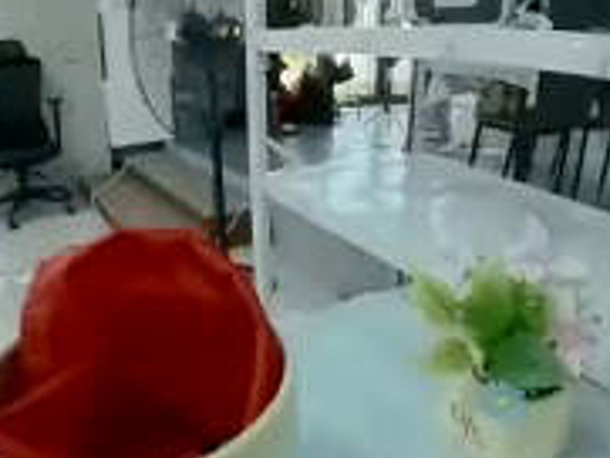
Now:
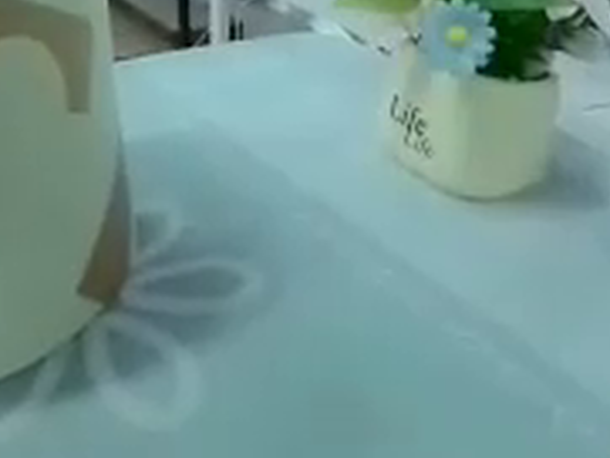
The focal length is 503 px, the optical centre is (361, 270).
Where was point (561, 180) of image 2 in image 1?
[578, 438]
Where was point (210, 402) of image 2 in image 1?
out of view
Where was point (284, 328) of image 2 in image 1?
out of view
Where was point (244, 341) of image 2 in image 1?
out of view
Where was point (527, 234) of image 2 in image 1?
out of view
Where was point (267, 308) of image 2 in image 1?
out of view
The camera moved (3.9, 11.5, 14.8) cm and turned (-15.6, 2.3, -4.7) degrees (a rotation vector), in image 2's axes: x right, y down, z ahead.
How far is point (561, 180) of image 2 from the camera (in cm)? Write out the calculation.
Same point in image 1: (578, 438)
Lens distortion: too large to triangulate
Depth ≈ 35.8 cm
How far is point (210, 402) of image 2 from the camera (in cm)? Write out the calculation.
Same point in image 1: out of view, so can't triangulate
Depth ≈ 17.9 cm
